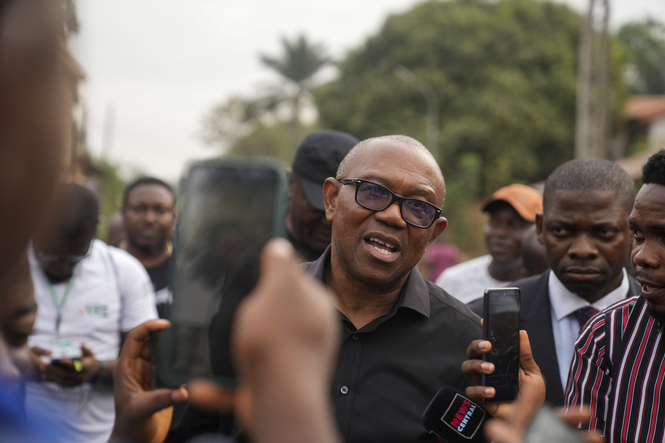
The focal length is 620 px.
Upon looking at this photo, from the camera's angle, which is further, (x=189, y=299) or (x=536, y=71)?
(x=536, y=71)

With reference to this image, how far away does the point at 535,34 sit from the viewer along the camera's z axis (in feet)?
105

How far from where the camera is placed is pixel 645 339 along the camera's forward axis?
2273 millimetres

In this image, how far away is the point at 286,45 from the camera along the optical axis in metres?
40.1

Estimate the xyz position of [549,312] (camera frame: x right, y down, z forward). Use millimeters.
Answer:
(1125, 472, 3201)

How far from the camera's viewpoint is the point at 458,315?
8.36ft

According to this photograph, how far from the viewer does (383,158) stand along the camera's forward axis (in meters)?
2.48

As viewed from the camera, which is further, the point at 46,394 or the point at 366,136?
the point at 366,136

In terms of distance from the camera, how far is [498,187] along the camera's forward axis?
28.5 metres

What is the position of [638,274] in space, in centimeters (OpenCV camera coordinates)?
(116, 20, 233)

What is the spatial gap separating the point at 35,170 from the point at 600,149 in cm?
1391

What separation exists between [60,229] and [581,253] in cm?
257

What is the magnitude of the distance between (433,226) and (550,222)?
3.77 ft

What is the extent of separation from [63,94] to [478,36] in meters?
34.4

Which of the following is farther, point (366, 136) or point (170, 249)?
point (366, 136)

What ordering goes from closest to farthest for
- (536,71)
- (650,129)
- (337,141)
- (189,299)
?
1. (189,299)
2. (337,141)
3. (536,71)
4. (650,129)

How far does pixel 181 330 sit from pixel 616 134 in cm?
3704

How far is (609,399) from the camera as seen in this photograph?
7.43ft

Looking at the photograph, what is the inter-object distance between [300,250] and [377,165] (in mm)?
1241

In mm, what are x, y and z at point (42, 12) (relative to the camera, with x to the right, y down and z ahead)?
(-353, -255, 750)

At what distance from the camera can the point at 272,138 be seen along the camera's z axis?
45938mm

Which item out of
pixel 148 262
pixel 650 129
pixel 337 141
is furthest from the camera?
pixel 650 129

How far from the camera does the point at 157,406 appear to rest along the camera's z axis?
1758mm
